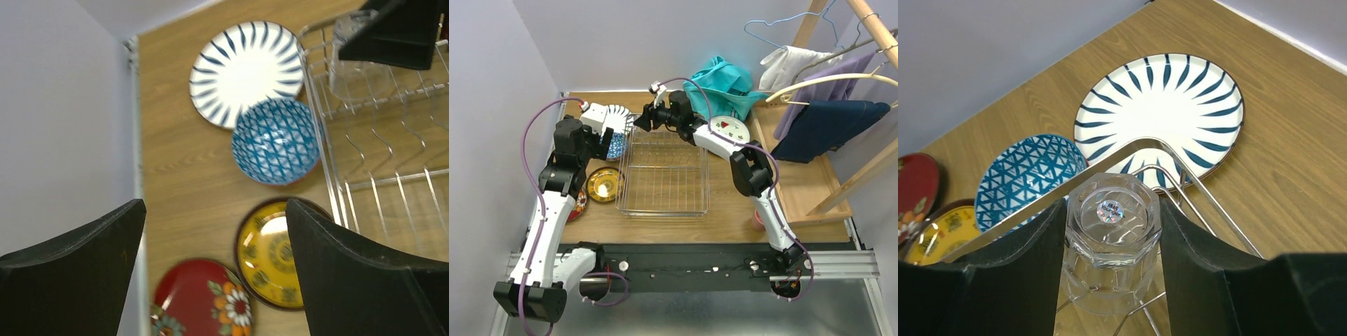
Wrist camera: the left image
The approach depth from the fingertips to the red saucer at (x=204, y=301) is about 2.9 cm.
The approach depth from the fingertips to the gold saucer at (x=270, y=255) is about 7.6 cm.
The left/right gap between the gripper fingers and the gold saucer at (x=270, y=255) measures 6.9 cm right.
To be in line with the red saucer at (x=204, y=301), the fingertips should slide 2.6 cm left.
